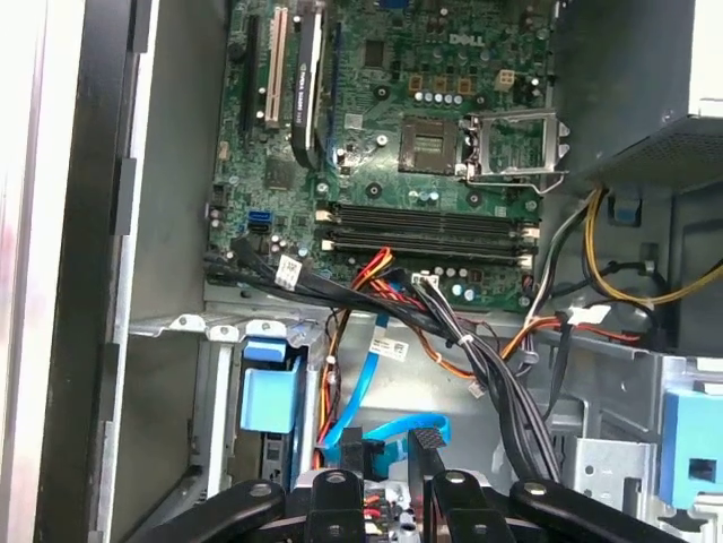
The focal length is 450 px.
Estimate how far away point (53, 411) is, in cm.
17.5
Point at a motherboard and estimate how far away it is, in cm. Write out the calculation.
Location: (357, 98)
Opposite edges: (220, 126), (545, 160)
Span in the image = sqrt((545 - 220)^2 + (160 - 126)^2) = 327 px
Actual span ≈ 24.1 cm
Depth = focal length * actual span / span in the image = 450 * 24.1 / 327 = 33.2 cm
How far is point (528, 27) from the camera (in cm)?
33.8
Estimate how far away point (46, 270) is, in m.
0.176
